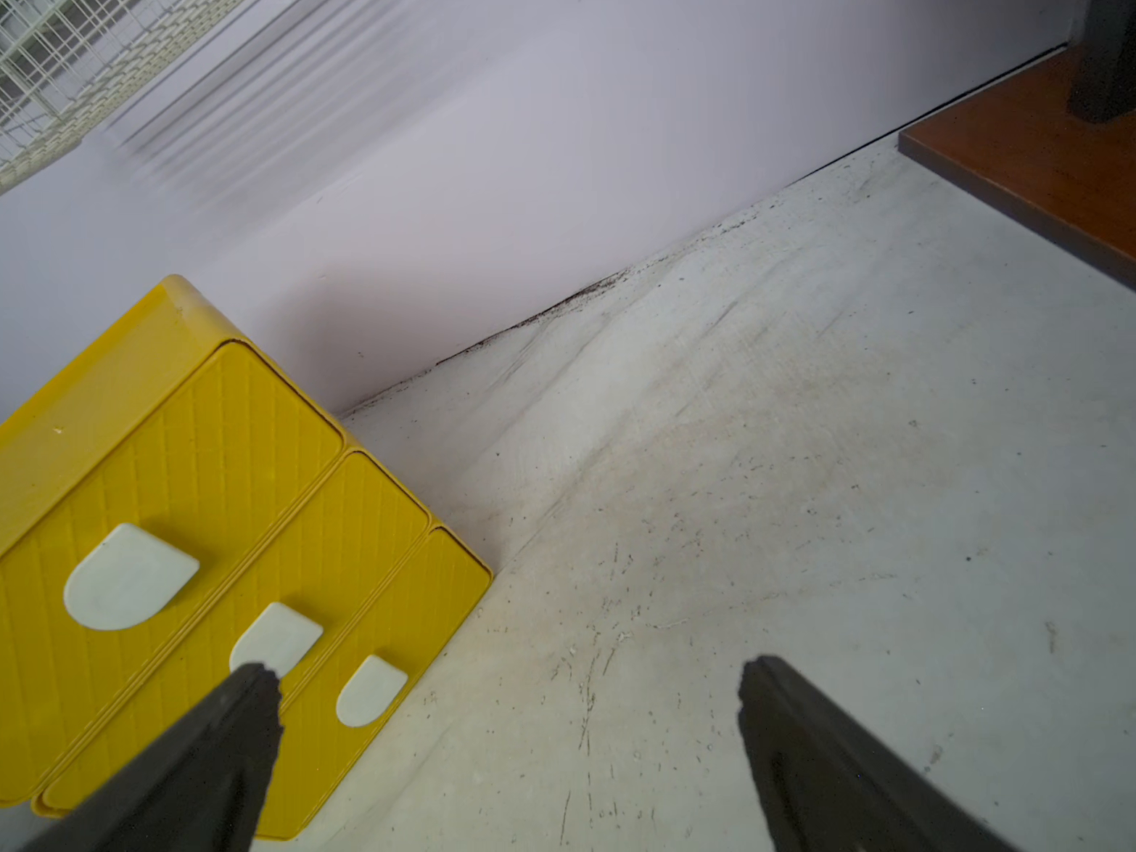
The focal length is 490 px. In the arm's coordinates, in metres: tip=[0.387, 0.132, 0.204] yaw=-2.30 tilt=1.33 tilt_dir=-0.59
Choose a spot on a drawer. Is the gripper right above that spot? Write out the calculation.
Drawer: pixel (8, 676)
Where the gripper would land: (721, 846)
Error right in the image ≈ -0.194 m
Error up in the image ≈ 0.030 m
Image right, in the arm's axes = (cos(yaw), sin(yaw)) = (cos(-2.30), sin(-2.30)) = (-0.666, -0.746)
Image up, in the arm's axes = (-sin(yaw), cos(yaw)) = (0.746, -0.666)
Move = error right × image right + error up × image up = -0.194 × (-0.666, -0.746) + 0.030 × (0.746, -0.666) = (0.152, 0.125) m
Target = tip + move = (0.387, 0.132) + (0.152, 0.125) = (0.539, 0.257) m
Length of the move = √(0.152² + 0.125²) = 0.197 m
Lined up (within 0.02 m)? 0.197 ≥ 0.02, so no
